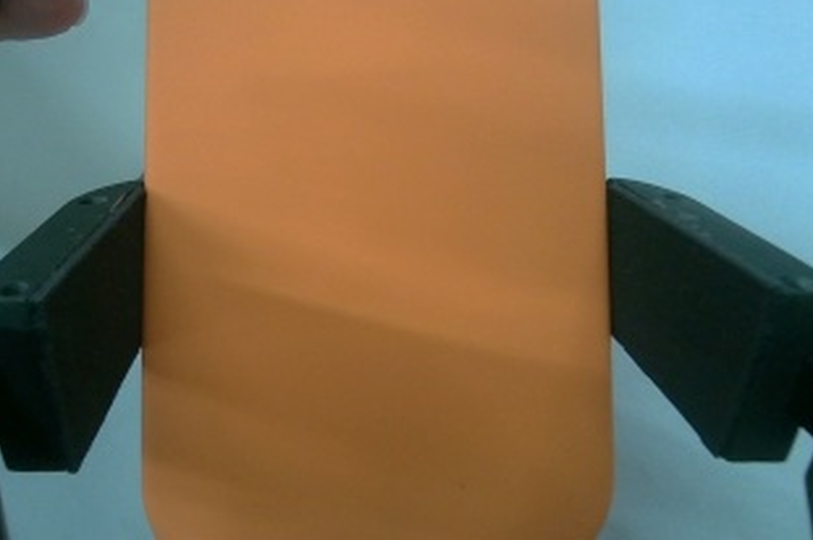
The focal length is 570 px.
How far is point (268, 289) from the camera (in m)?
0.09
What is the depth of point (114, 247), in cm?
8.3
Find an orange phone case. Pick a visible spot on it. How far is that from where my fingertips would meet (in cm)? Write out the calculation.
Where the fingertips would meet: at (377, 258), depth ≈ 11.2 cm
Orange phone case: at (376, 336), depth ≈ 9.2 cm
Forward = object depth - fingertip depth = 9.2 - 11.2 = -2.0 cm
Right of the fingertips ≈ -0.2 cm
Down from the fingertips ≈ 1.1 cm
Total distance = √(forward² + right² + down²) = √((-2.0)² + (-0.2)² + 1.1²) = 2.3 cm
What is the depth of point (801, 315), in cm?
6.5
